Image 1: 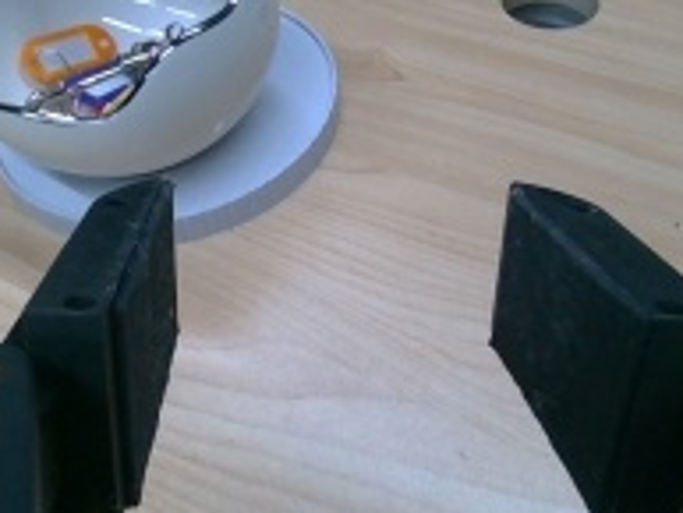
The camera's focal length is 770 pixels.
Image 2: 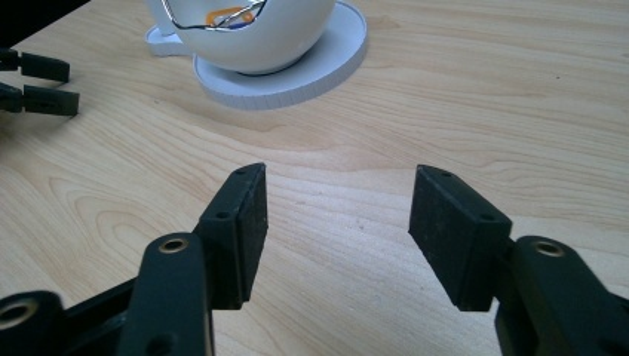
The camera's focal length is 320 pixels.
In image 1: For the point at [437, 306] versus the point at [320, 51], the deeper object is the point at [320, 51].
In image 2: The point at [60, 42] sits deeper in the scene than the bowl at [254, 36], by 21.2 centimetres.
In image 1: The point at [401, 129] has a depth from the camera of 35.7 centimetres.
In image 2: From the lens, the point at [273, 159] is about 23.4 centimetres away.
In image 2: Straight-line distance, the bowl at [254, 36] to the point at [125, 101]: 17.5 centimetres.
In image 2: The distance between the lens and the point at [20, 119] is 33.2 centimetres.
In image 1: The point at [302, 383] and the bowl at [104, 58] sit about 17.9 centimetres from each other.
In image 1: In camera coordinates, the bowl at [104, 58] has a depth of 34.4 centimetres.
